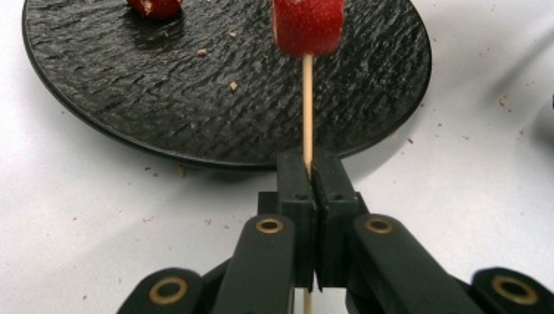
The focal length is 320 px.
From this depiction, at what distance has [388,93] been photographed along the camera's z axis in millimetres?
158

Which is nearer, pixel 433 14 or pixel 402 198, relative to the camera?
pixel 402 198

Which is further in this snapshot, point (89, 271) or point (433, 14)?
point (433, 14)

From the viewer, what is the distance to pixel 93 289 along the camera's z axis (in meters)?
0.109

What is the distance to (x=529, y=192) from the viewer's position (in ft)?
0.530

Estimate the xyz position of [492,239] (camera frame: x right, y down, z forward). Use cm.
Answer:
(9.7, 3.7, 14.4)

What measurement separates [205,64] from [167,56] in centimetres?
1.9

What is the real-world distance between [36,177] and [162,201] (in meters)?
0.051

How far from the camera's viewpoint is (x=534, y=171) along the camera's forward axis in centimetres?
17.0

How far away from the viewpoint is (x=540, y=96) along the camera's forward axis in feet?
0.673

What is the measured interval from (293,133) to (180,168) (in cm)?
5.1

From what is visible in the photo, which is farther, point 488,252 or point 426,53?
point 426,53

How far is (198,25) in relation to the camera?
17.7 centimetres

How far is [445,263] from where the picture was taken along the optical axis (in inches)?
5.29

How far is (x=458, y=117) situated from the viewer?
184mm

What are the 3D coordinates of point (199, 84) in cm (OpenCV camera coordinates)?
(-3.7, -3.4, 15.2)

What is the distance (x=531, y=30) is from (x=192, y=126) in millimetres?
274
